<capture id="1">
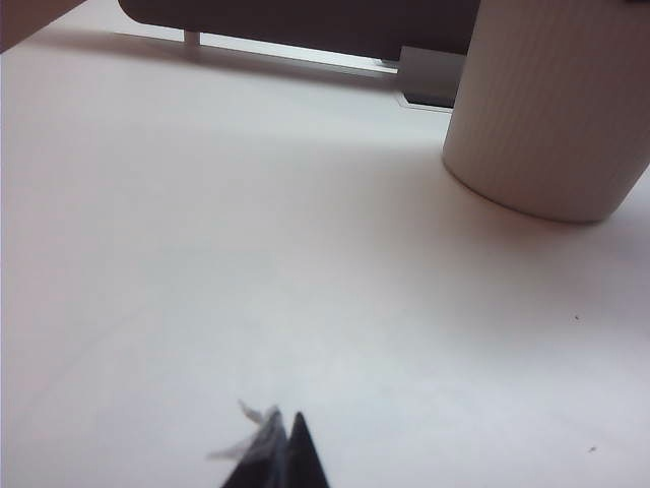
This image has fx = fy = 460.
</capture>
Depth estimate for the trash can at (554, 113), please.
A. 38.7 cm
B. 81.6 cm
A. 38.7 cm
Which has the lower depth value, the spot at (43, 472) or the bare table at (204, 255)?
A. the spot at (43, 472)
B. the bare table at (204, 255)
A. the spot at (43, 472)
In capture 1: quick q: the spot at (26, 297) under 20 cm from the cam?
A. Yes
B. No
B. No
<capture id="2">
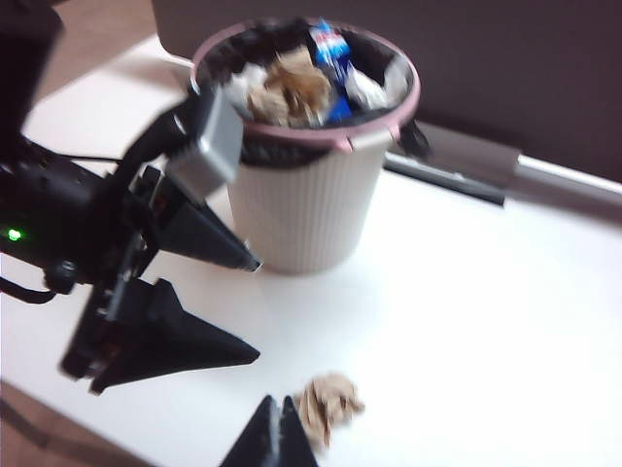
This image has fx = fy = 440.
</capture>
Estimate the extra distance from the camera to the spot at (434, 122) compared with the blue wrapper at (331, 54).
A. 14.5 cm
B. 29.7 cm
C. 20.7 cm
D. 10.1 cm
B. 29.7 cm
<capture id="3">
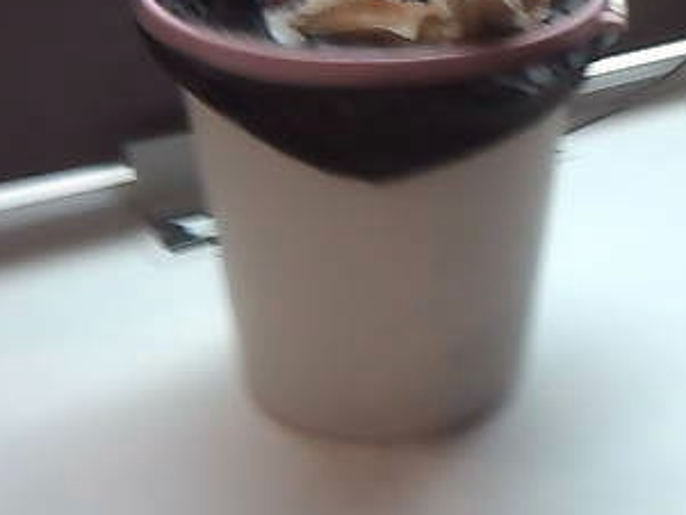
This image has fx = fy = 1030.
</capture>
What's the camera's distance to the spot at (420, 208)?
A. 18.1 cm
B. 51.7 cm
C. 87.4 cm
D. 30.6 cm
B. 51.7 cm
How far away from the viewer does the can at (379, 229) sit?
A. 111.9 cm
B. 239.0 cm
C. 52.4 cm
C. 52.4 cm
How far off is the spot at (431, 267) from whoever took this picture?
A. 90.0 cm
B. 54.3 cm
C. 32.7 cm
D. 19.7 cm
B. 54.3 cm
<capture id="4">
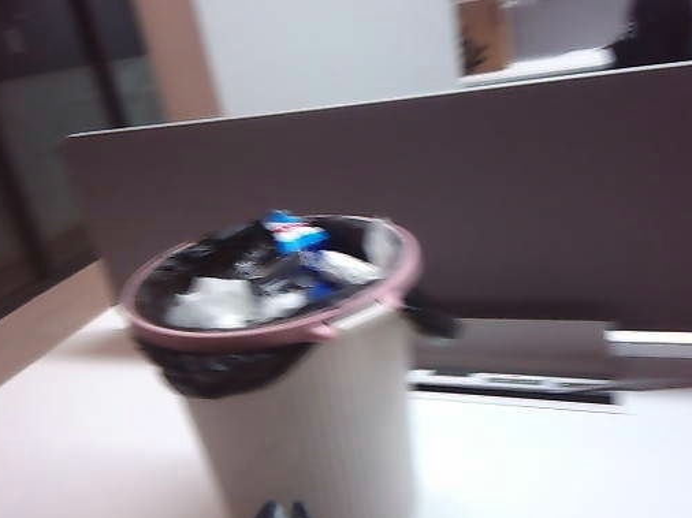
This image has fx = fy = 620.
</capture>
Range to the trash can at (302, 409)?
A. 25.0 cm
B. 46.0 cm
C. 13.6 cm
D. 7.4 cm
B. 46.0 cm
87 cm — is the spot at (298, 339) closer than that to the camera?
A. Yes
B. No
A. Yes
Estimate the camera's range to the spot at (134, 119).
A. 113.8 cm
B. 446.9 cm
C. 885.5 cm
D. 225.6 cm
B. 446.9 cm
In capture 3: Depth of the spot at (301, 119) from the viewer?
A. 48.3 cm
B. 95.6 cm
A. 48.3 cm
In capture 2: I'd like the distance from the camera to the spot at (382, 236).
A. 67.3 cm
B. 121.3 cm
A. 67.3 cm
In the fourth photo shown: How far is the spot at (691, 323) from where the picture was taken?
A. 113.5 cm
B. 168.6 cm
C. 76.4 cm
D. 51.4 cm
C. 76.4 cm
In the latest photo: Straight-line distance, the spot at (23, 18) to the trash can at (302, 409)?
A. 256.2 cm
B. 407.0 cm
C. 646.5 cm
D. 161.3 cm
B. 407.0 cm
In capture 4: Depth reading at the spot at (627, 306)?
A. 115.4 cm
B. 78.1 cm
B. 78.1 cm
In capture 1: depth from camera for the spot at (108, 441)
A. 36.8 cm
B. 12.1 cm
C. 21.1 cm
C. 21.1 cm
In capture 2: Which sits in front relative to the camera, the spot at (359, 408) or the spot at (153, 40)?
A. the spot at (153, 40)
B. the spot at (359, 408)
B. the spot at (359, 408)
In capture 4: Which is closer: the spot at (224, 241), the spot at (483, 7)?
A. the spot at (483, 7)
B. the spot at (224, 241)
B. the spot at (224, 241)
